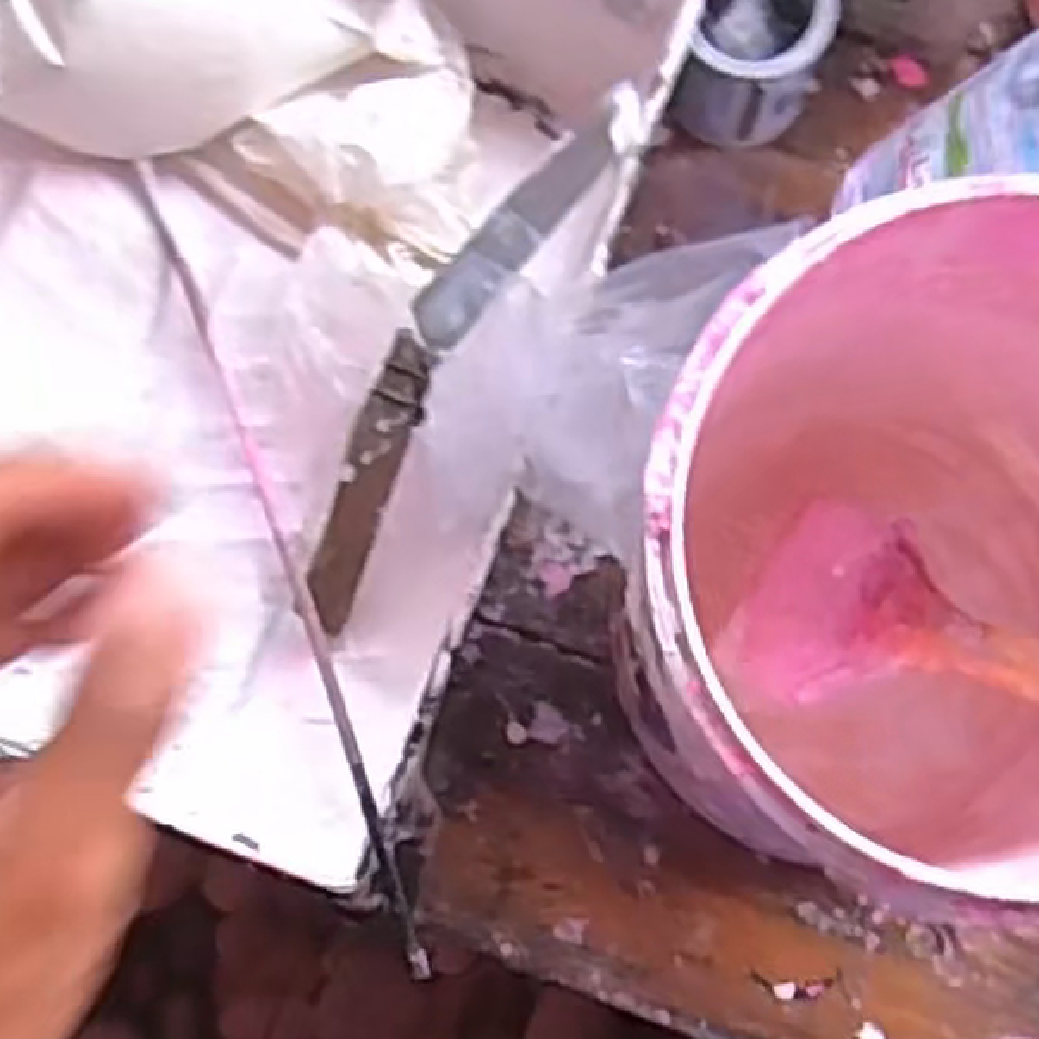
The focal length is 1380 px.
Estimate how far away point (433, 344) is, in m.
0.452
